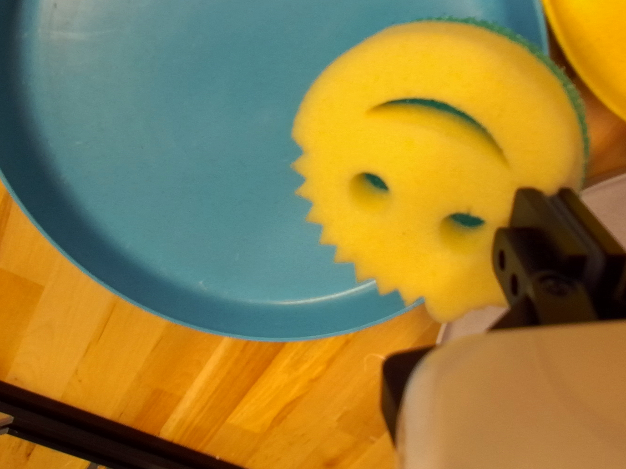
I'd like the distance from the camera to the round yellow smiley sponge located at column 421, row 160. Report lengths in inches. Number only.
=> 6.0
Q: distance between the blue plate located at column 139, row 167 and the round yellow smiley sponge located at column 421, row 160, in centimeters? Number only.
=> 15.8
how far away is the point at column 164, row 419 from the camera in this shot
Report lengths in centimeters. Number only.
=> 35.2
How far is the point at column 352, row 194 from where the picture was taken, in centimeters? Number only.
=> 17.1
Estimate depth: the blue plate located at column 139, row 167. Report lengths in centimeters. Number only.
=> 25.2
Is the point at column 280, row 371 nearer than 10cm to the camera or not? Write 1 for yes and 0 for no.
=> 0
